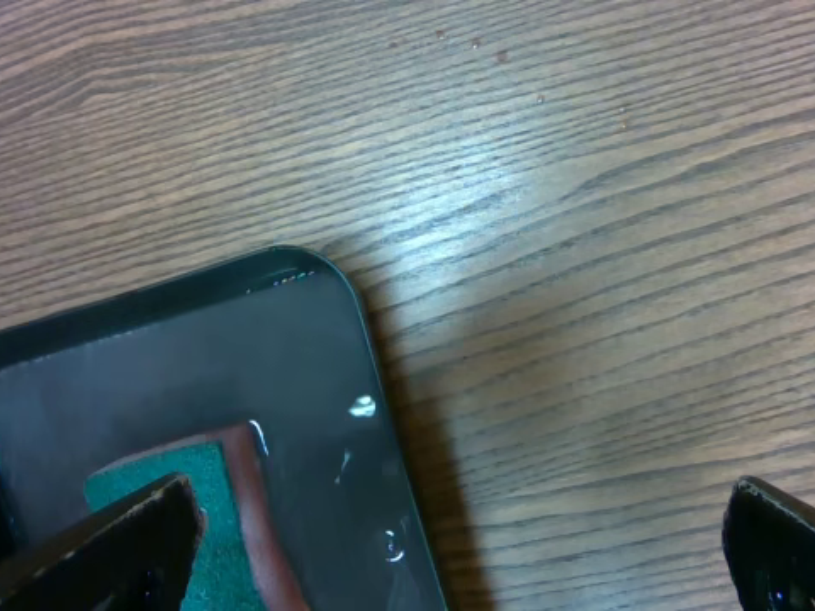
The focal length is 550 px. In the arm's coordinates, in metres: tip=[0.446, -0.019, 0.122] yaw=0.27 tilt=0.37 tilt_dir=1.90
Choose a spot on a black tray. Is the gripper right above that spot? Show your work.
Black tray: pixel (228, 347)
Going straight down, the gripper lands at: (467, 372)
Error right in the image ≈ -0.097 m
Error up in the image ≈ 0.010 m
Image right, in the arm's axes = (cos(yaw), sin(yaw)) = (cos(0.27), sin(0.27)) = (0.964, 0.267)
Image up, in the arm's axes = (-sin(yaw), cos(yaw)) = (-0.267, 0.964)
Move = error right · image right + error up · image up = -0.097 · (0.964, 0.267) + 0.010 · (-0.267, 0.964) = (-0.096, -0.016) m
New position = tip + move = (0.446, -0.019) + (-0.096, -0.016) = (0.350, -0.035) m
Distance to move = √((-0.096)² + (-0.016)²) = 0.097 m
Lined up (within 0.02 m)? 0.097 ≥ 0.02, so no
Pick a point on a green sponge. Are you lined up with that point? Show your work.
Green sponge: pixel (219, 584)
Going straight down, the gripper lands at: (467, 372)
Error right in the image ≈ -0.090 m
Error up in the image ≈ -0.075 m
Image right, in the arm's axes = (cos(yaw), sin(yaw)) = (cos(0.27), sin(0.27)) = (0.964, 0.267)
Image up, in the arm's axes = (-sin(yaw), cos(yaw)) = (-0.267, 0.964)
Move = error right · image right + error up · image up = -0.090 · (0.964, 0.267) + (-0.075) · (-0.267, 0.964) = (-0.067, -0.096) m
New position = tip + move = (0.446, -0.019) + (-0.067, -0.096) = (0.379, -0.115) m
Distance to move = √((-0.067)² + (-0.096)²) = 0.117 m
Lined up (within 0.02 m)? 0.117 ≥ 0.02, so no
